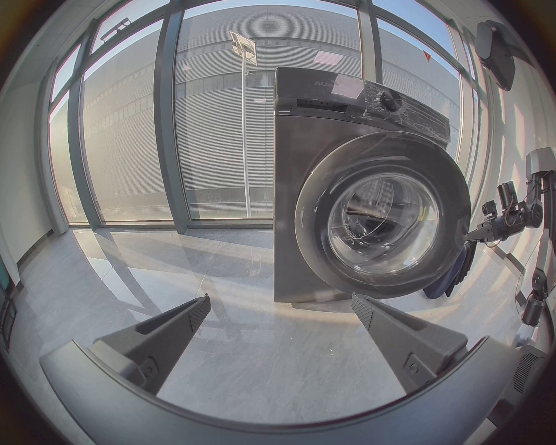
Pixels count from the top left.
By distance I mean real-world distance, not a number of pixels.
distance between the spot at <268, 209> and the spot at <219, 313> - 851 mm.
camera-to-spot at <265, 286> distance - 741 mm.
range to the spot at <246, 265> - 872 mm.
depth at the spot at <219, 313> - 591 mm.
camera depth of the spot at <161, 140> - 802 mm.
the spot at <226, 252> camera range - 975 mm.
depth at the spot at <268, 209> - 1240 mm.
